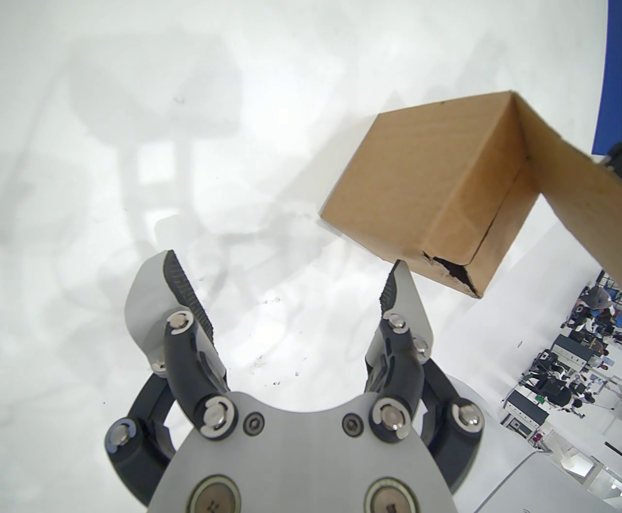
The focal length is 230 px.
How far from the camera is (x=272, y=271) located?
16.4 centimetres

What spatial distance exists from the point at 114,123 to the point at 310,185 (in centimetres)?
10.4

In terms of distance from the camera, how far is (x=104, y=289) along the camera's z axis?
0.120 m

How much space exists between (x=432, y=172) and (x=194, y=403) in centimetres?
12.9

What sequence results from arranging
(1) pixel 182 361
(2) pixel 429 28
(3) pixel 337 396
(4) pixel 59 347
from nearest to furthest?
(1) pixel 182 361, (4) pixel 59 347, (2) pixel 429 28, (3) pixel 337 396

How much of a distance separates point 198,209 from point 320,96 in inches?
3.76

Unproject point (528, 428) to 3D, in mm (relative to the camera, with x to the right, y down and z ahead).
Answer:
(4777, 3507, 4417)

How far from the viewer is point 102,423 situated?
148mm

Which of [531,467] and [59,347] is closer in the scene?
[59,347]

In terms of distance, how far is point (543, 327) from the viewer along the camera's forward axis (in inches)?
151.18

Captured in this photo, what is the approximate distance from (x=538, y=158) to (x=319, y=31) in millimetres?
127

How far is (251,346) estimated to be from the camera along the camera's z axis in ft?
0.600

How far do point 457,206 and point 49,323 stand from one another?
0.209 m

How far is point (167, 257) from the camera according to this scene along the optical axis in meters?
0.093

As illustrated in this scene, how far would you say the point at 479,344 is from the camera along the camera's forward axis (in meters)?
2.766

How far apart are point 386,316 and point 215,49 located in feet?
0.462

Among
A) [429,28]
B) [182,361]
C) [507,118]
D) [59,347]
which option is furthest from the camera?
[429,28]

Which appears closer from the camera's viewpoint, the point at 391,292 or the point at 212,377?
the point at 212,377

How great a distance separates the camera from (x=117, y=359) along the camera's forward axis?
13.7 cm

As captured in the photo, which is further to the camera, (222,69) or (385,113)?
(385,113)

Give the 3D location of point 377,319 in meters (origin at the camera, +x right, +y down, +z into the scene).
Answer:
(0.080, 0.061, 0.247)

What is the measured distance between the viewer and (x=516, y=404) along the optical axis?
13.923ft

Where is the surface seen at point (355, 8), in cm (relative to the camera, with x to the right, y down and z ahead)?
(2.9, -14.3, 12.1)
